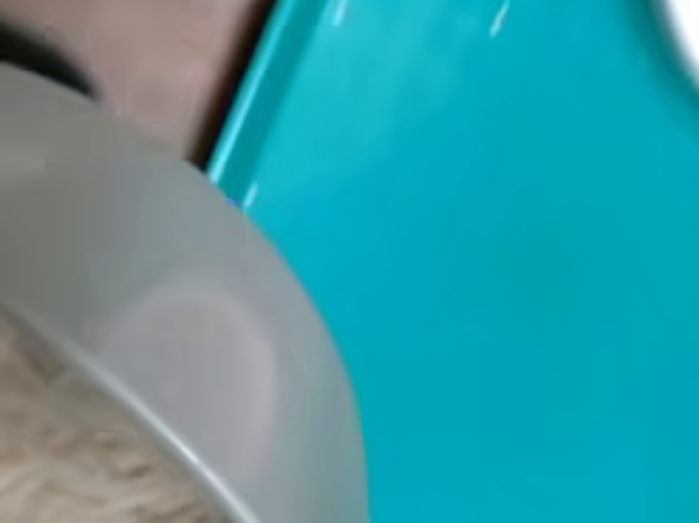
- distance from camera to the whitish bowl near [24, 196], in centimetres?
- The camera is 7.8 cm from the whitish bowl near [24, 196].
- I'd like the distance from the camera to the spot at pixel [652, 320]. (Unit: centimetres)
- About 35.6 cm.
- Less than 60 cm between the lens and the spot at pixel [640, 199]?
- Yep
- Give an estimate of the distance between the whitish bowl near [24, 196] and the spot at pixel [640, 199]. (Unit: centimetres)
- Looks like 29.8 cm.
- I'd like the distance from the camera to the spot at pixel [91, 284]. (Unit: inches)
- Estimated at 2.9 in.
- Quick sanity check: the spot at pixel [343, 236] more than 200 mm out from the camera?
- Yep
